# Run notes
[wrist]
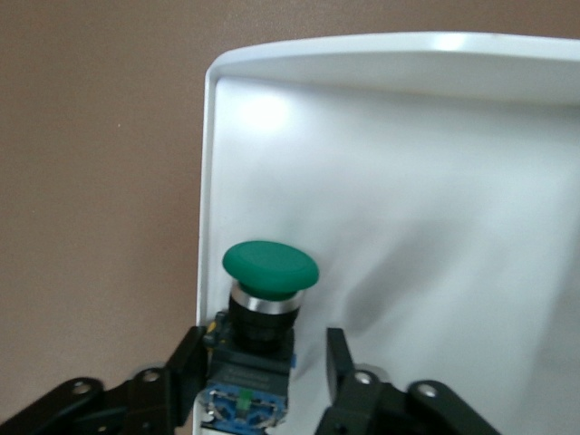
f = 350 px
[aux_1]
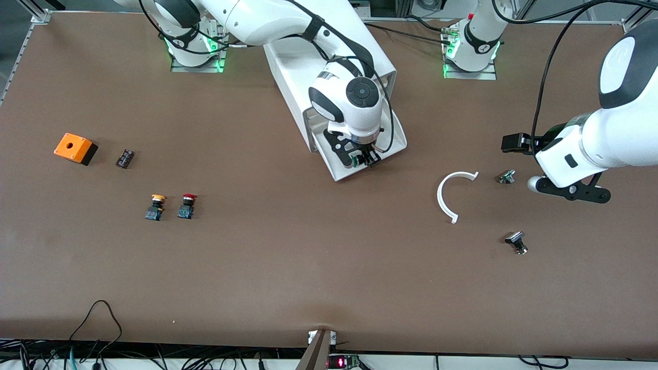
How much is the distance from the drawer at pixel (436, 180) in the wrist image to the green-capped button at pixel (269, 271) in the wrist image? 7.9 cm.
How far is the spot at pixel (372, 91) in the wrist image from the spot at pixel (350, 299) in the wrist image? 9.2 cm.
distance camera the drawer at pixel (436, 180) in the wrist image 14.7 cm.
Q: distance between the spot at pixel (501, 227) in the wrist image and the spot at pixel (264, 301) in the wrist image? 10.5 cm.
